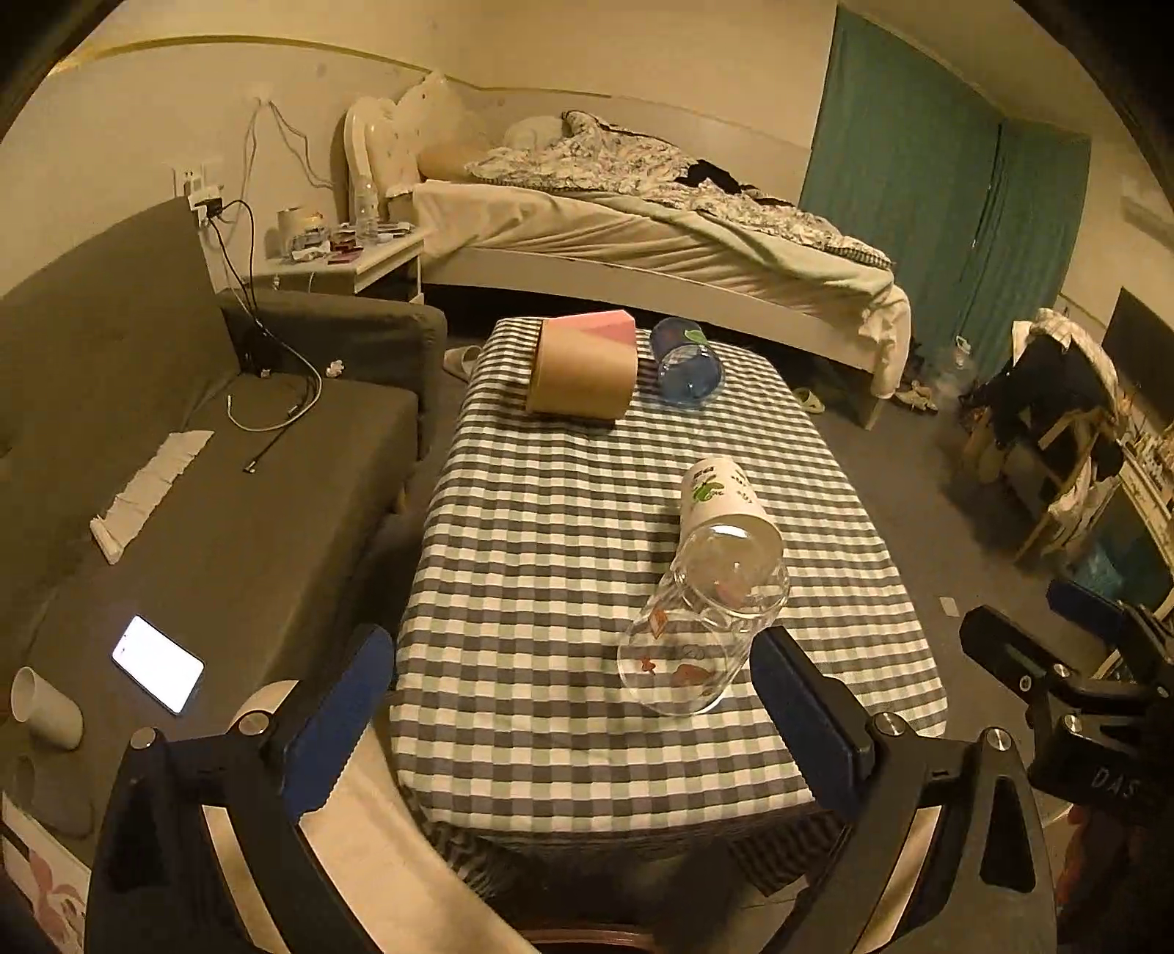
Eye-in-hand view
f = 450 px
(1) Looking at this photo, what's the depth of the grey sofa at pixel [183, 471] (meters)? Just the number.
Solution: 0.554
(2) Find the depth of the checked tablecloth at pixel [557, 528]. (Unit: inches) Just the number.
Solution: 12.6
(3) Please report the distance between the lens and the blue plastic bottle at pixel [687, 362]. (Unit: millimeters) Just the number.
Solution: 434
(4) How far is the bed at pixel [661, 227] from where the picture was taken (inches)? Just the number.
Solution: 47.7
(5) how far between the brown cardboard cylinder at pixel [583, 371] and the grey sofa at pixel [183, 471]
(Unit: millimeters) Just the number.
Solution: 692
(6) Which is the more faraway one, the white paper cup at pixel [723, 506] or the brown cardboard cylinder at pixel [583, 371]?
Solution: brown cardboard cylinder
